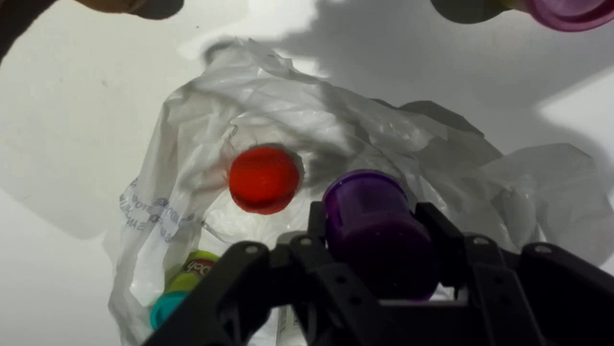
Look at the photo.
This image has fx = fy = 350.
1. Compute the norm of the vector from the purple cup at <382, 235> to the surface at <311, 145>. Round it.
Approximately 11 cm
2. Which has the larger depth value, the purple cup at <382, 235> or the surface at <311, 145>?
The surface at <311, 145>
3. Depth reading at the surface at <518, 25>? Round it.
Approximately 20 cm
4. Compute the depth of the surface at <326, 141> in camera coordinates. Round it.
Approximately 23 cm
